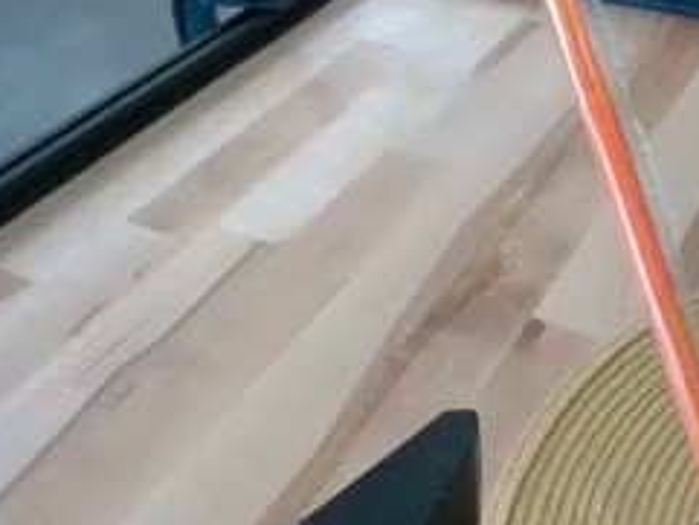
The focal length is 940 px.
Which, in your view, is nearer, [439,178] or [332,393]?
[332,393]

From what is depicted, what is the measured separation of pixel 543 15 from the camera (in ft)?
2.442

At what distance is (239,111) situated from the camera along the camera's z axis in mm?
648

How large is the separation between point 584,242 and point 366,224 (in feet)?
0.399

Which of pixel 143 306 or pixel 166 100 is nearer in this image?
pixel 143 306

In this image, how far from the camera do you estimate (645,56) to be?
2.182ft

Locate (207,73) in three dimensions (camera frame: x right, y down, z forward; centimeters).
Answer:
(-9.3, -13.1, 69.1)

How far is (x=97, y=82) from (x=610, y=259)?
9.212 ft

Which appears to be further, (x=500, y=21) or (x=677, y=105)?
(x=500, y=21)

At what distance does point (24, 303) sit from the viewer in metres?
0.507

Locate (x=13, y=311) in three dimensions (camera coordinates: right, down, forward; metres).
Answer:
(-0.160, 0.025, 0.504)

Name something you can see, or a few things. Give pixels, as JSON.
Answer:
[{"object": "orange straw", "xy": [616, 198]}]

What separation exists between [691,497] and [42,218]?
1.254ft

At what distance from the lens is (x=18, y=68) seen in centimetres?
321.0

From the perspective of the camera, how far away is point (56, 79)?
313.9 centimetres

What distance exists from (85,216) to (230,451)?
0.204 m

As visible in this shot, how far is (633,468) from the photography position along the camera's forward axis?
378 millimetres

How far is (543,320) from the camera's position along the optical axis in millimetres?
461
